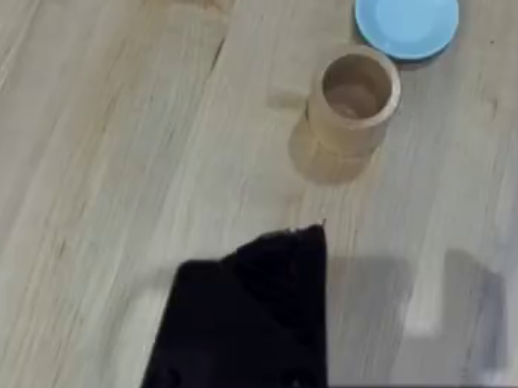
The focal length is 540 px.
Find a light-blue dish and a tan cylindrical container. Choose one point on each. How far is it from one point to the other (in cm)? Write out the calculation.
Light-blue dish: pixel (406, 2), depth: about 41.1 cm
Tan cylindrical container: pixel (356, 84), depth: about 37.6 cm
Offset in the image plane: about 8.1 cm
Depth offset = 41.1 - 37.6 = 3.5 cm
Straight-line distance = sqrt(offset in the image plane^2 + depth offset^2) = sqrt(8.1^2 + 3.5^2) = 8.8 cm
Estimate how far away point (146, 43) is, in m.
0.40
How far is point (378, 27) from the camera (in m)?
0.41
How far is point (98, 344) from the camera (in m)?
0.35
